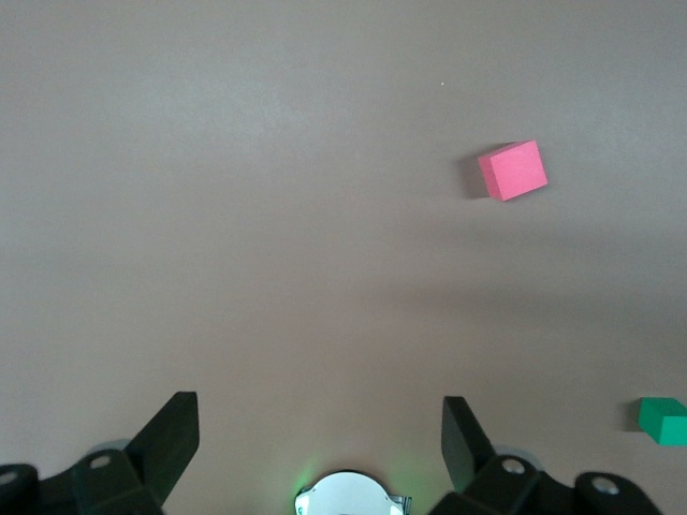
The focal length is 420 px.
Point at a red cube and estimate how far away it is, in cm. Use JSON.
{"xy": [514, 170], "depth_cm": 52.6}
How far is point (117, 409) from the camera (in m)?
0.717
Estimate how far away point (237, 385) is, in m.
0.691
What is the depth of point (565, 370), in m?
0.649
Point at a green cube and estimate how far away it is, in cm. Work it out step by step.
Pixel: (666, 420)
Edge pixels: (662, 398), (662, 444)
Apparent size = 444 - 398 = 46 px
True size ≈ 6.9 cm
Depth = focal length × true size / apparent size = 420 × 6.9 / 46 = 63.0 cm
